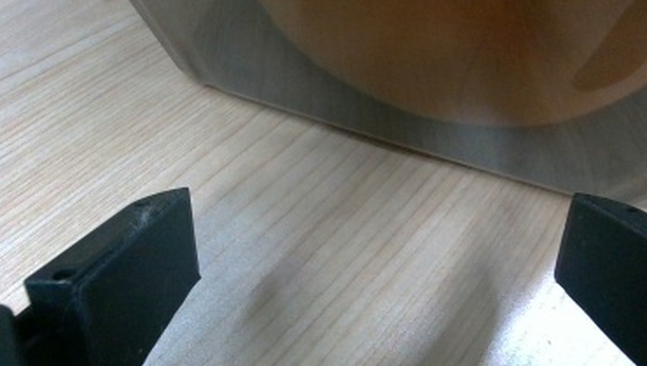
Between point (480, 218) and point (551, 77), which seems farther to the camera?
point (480, 218)

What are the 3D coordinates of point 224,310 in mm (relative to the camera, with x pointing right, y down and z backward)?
(-30, 39, -116)

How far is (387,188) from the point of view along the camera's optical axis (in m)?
0.131

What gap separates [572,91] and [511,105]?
0.015m

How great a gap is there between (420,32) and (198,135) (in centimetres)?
9.2

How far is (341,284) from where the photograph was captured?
118mm

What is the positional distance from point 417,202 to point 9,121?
0.158 meters

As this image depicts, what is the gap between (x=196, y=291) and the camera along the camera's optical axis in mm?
119

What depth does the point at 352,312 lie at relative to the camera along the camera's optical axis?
0.114 m

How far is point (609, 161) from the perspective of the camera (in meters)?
0.085

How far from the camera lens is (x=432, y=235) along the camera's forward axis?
0.404 ft

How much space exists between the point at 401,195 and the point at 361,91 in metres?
0.045

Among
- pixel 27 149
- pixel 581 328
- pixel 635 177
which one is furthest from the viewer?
pixel 27 149

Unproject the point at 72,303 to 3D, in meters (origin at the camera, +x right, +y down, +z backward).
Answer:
(-0.037, 0.018, -0.057)

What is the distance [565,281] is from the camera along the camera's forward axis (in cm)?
8.3

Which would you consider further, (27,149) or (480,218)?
(27,149)

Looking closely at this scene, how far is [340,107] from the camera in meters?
0.126

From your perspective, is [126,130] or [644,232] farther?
[126,130]

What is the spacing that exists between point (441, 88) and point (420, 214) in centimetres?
4.5

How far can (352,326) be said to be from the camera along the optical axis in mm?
112

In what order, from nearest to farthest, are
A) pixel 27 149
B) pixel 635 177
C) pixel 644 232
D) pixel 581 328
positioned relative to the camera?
pixel 644 232 → pixel 635 177 → pixel 581 328 → pixel 27 149

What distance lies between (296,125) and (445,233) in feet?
0.219

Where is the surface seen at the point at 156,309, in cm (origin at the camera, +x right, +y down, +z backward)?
(-3.3, 2.5, -7.7)
